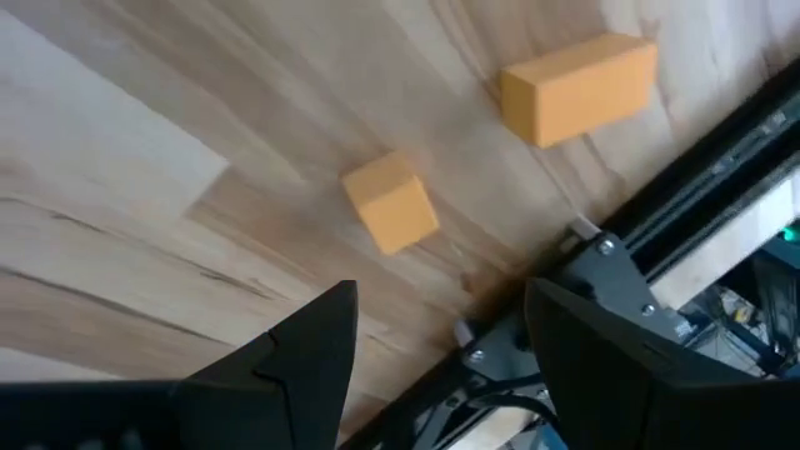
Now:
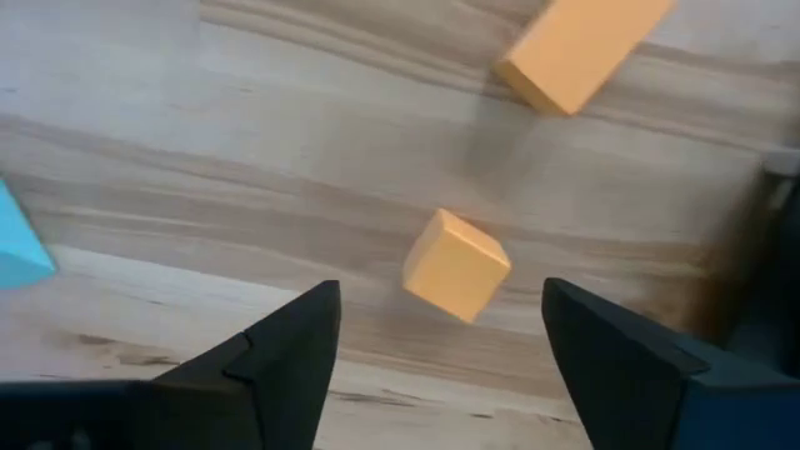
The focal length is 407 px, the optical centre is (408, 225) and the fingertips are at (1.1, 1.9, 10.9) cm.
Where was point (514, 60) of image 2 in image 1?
[540, 89]
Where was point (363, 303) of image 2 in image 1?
[283, 196]
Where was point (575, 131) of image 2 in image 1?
[509, 147]
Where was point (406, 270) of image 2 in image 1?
[353, 190]
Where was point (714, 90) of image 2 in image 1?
[586, 171]
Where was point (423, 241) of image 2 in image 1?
[381, 175]
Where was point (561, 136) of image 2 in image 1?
[501, 146]
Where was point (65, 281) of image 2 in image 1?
out of view
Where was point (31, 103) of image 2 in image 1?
out of view
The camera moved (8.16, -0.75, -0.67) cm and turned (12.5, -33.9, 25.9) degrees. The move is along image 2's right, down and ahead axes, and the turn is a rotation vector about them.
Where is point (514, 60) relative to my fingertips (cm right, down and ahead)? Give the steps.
In image 1: (540, 89)
Lens distortion: small
Without the rotation = (540, 89) rotated by (-12.5, 33.9, -25.9) degrees = (784, 24)
Parallax in x = 784 - 514 = 270 px
Pixels from centre = 784 - 408 = 376 px
Depth = (focal length * move right - pixels from centre * move ahead) / parallax = (407 * 8.16 - 376 * (-0.67)) / 270 = (3321.12 - (-251.92)) / 270 = 3573.04 / 270 = 13.2 cm
Right of the camera = (x - centre x) * depth / focal length = (514 - 408) * 13.2 / 407 = 3.4 cm
Down from the camera = (y - centre y) * depth / focal length = (60 - 225) * 13.2 / 407 = -5.4 cm
From the fingertips = (right, down, depth) - fingertips = (3.4, -5.4, 13.2) - (1.1, 1.9, 10.9) = (2.3, -7.3, 2.3) cm
Would closing now pinch that exact spot? no
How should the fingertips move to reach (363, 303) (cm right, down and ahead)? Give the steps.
In image 1: (283, 196)
Lens distortion: small
Without the rotation = (283, 196) rotated by (-12.5, 33.9, -25.9) degrees = (545, 288)
Parallax in x = 545 - 363 = 182 px
Pixels from centre = 545 - 408 = 137 px
Depth = (focal length * move right - pixels from centre * move ahead) / parallax = (407 * 8.16 - 137 * (-0.67)) / 182 = (3321.12 - (-91.79)) / 182 = 3412.91 / 182 = 18.8 cm
Right of the camera = (x - centre x) * depth / focal length = (363 - 408) * 18.8 / 407 = -2.1 cm
Down from the camera = (y - centre y) * depth / focal length = (303 - 225) * 18.8 / 407 = 3.6 cm
From the fingertips = (right, down, depth) - fingertips = (-2.1, 3.6, 18.8) - (1.1, 1.9, 10.9) = (-3.2, 1.7, 7.9) cm
Would closing now pinch that exact spot? no
